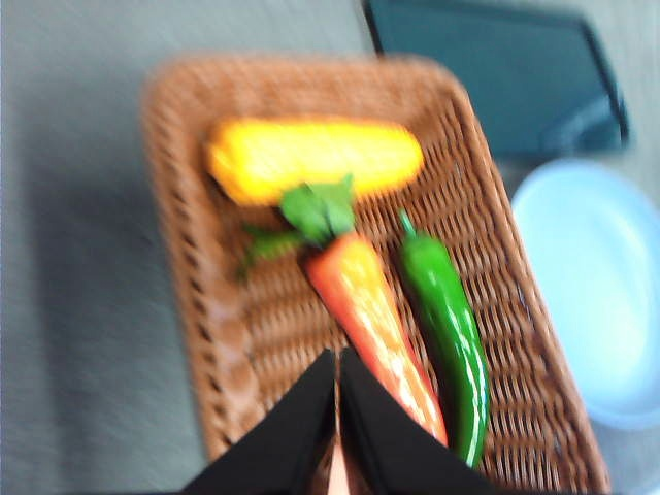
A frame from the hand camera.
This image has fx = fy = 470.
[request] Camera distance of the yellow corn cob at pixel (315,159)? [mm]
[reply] 249
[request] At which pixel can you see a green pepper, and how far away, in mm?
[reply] (446,330), 279 millimetres
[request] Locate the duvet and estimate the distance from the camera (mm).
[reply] Not in the image
